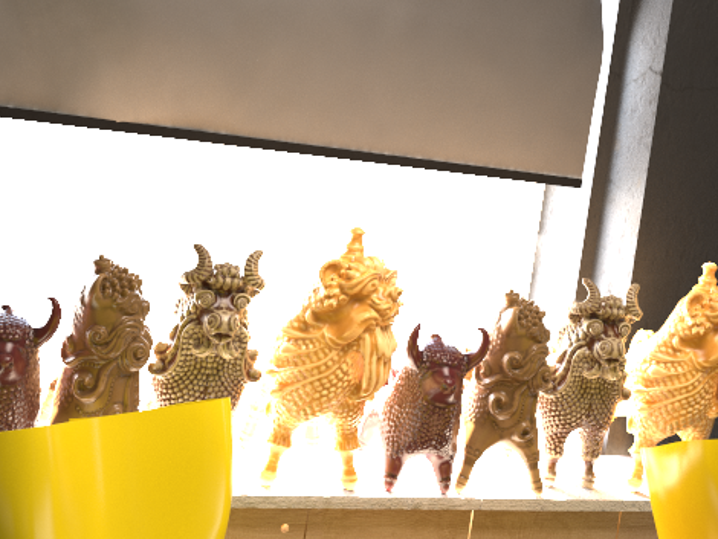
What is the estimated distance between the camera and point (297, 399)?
3.31 metres

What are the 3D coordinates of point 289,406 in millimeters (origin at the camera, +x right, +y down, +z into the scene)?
(-166, 324, 3328)

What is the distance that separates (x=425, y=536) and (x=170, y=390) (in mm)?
786

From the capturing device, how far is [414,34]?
3.94 metres

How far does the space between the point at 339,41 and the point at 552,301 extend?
1179mm

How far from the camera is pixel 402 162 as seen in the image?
4.01m

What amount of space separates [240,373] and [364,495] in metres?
0.45

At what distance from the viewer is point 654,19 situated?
4.10 meters

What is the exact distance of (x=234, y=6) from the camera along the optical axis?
371 cm

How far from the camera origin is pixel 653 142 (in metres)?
4.08

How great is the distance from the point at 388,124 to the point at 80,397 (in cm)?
133

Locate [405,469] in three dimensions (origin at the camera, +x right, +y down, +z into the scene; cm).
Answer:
(12, 52, 370)

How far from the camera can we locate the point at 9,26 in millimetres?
3499

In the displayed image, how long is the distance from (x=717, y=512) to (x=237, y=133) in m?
1.63

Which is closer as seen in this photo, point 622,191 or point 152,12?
point 152,12

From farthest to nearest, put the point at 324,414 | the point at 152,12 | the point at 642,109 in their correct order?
the point at 642,109
the point at 152,12
the point at 324,414

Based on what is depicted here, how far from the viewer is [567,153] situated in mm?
4223

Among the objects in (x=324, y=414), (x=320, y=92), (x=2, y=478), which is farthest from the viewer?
(x=320, y=92)

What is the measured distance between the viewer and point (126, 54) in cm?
361

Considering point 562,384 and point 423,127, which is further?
point 423,127

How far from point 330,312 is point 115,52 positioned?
96cm

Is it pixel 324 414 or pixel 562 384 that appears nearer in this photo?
pixel 324 414

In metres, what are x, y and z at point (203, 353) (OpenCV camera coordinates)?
(-0.36, 0.19, 3.18)
